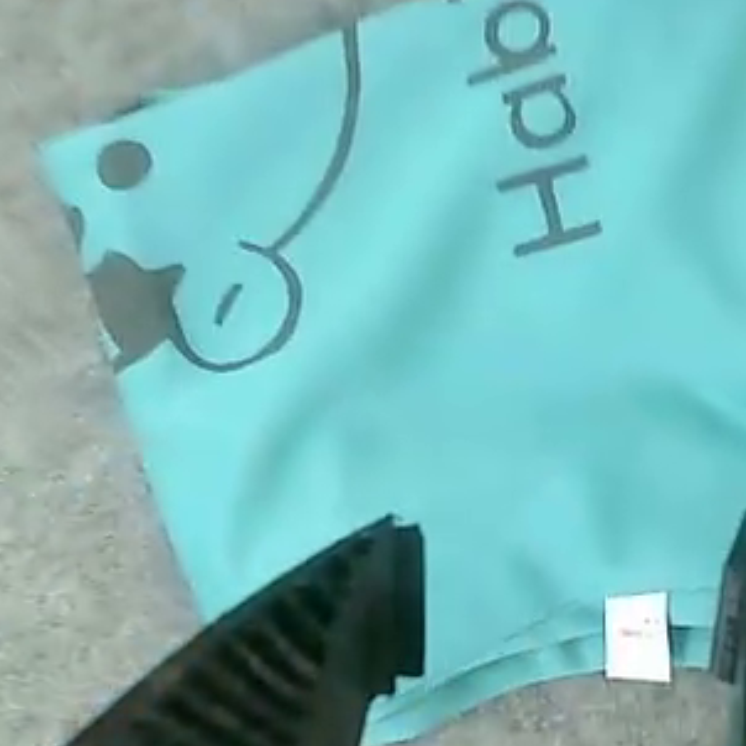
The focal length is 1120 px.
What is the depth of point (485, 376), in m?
0.226
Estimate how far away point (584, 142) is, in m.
0.218
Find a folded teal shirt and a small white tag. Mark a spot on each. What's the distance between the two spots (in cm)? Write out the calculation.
Folded teal shirt: pixel (529, 366), depth ≈ 22.5 cm
Small white tag: pixel (638, 636), depth ≈ 22.6 cm
Gap in the image plane ≈ 5.9 cm
Depth gap = 22.6 − 22.5 = 0.1 cm
Straight-line distance = √(gap in the image plane² + depth gap²) = √(5.9² + 0.1²) = 5.9 cm
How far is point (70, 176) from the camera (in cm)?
22.4
